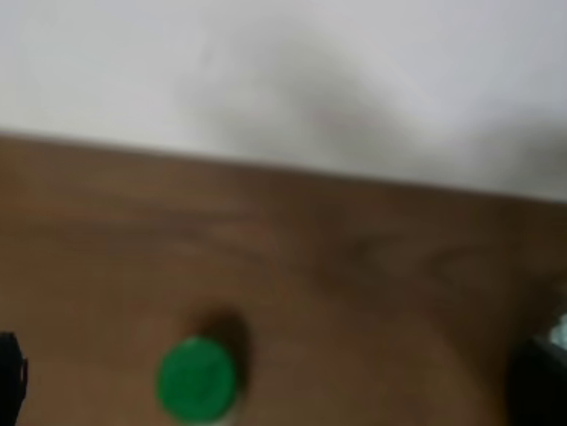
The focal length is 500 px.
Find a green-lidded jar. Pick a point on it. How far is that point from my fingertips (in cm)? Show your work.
Where the fingertips would meet: pixel (258, 361), depth: about 9.5 cm
Green-lidded jar: pixel (196, 388), depth: about 40.2 cm
Forward = object depth - fingertip depth = 40.2 - 9.5 = 30.7 cm
Right of the fingertips: about -5.4 cm
Down from the fingertips: about 13.1 cm
Distance = sqrt(forward^2 + right^2 + down^2) = sqrt(30.7^2 + (-5.4)^2 + 13.1^2) = 33.8 cm
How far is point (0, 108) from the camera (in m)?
0.646
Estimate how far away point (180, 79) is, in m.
0.527
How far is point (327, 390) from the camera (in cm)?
47.1
